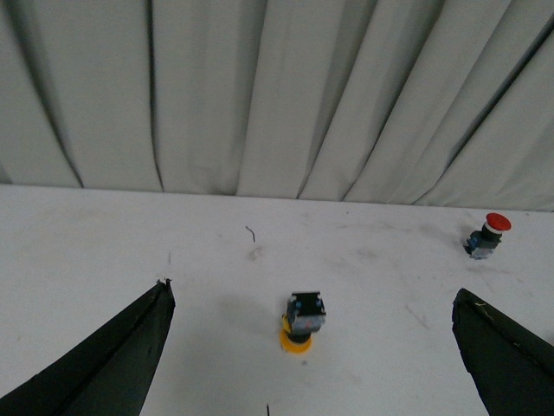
Depth estimate for the yellow button @ (303, 323), please. I need it in inches. Leave out the unit. Answer: 14.1
The spot at (504, 207) — depth, in inches? Leave out the unit. Answer: 26.7
What's the distance to the spot at (495, 166) from the camera position, in inches? Leave out the unit. Answer: 23.0
What's the camera depth reading for the spot at (384, 31), in inches? Leave out the unit. Answer: 15.9
Quick check: how far is the spot at (495, 166) from the spot at (105, 360), in inches? Leave out the unit. Answer: 26.2
For the log: distance between the spot at (86, 267) and the yellow button @ (303, 323), in inches? Leave out the unit. Answer: 11.4
How far away from the viewer does the spot at (105, 360) sit, in inches? Leave out the unit. Answer: 2.7
How far is the spot at (213, 75) from me, looking through this camera, in inches? Leave out the unit. Answer: 16.7
